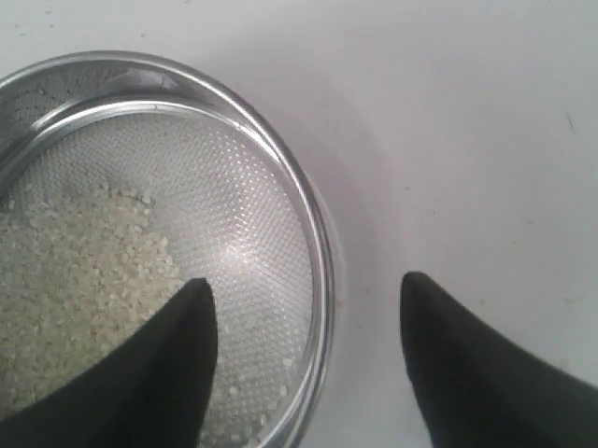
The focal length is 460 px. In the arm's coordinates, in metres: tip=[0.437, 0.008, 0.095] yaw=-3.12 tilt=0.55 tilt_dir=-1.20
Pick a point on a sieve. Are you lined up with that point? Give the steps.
Sieve: at (129, 120)
Spot straight below the gripper: (333, 304)
Offset right in the image ≈ -0.101 m
Offset up in the image ≈ 0.088 m
Image right, in the arm's axes = (cos(yaw), sin(yaw)) = (cos(-3.12), sin(-3.12)) = (-1.000, -0.022)
Image up, in the arm's axes = (-sin(yaw), cos(yaw)) = (0.022, -1.000)
Move = offset right * image right + offset up * image up = -0.101 * (-1.000, -0.022) + 0.088 * (0.022, -1.000) = (0.103, -0.086) m
New position = tip + move = (0.437, 0.008) + (0.103, -0.086) = (0.540, -0.078) m
Length of the move = sqrt(0.103^2 + (-0.086)^2) = 0.134 m
Lined up (within 0.02 m)? 0.134 >= 0.02, so no
